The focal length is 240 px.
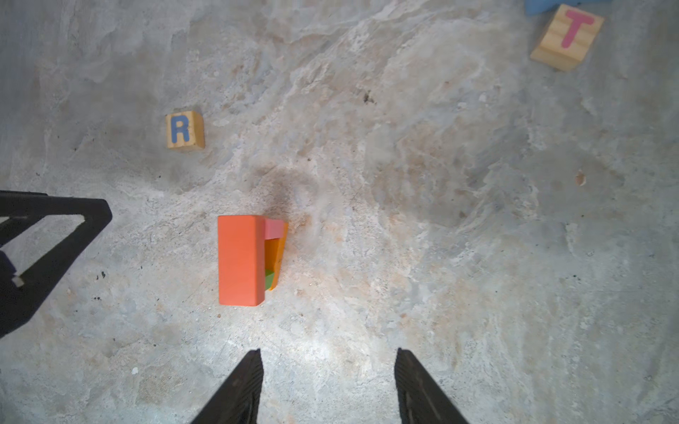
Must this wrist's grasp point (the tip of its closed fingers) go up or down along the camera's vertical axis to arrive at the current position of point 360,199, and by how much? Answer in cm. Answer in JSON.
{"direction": "up", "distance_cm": 7.5}

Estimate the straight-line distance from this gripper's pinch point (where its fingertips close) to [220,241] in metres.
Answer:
0.114

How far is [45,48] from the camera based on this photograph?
0.265 meters

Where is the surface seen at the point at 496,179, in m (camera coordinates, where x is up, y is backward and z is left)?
(0.037, -0.193, -0.138)

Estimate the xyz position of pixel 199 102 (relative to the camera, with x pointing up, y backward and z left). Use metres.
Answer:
(0.117, -0.236, 0.127)

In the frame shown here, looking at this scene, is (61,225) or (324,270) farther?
(61,225)

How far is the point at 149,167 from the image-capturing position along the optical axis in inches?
9.72

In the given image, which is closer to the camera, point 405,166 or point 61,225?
point 405,166

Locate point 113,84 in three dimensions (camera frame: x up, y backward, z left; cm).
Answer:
(14.3, -25.2, 22.6)

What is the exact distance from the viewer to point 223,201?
0.234 meters

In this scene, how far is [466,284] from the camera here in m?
0.199

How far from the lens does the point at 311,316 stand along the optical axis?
0.221 m

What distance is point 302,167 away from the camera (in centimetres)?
22.0

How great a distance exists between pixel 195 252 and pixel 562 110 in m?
0.338

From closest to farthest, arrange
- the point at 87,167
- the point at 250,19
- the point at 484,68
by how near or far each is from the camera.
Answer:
the point at 484,68 < the point at 250,19 < the point at 87,167

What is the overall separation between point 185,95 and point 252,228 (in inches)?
6.74

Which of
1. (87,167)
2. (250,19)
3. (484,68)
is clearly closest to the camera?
(484,68)

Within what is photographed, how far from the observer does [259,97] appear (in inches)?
8.87

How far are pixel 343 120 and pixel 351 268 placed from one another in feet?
0.407

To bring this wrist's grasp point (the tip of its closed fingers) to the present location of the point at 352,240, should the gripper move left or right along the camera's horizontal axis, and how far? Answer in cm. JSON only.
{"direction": "right", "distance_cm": 2.3}

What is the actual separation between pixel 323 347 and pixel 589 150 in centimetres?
26.2

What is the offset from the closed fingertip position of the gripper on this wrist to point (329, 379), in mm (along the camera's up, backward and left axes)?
(-80, -126, -4)

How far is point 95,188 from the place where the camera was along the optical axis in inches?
10.17

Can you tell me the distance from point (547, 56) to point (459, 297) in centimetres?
18.6

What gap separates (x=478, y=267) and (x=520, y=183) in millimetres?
70

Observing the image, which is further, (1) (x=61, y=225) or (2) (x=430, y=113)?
(1) (x=61, y=225)

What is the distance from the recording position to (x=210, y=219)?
0.777 feet
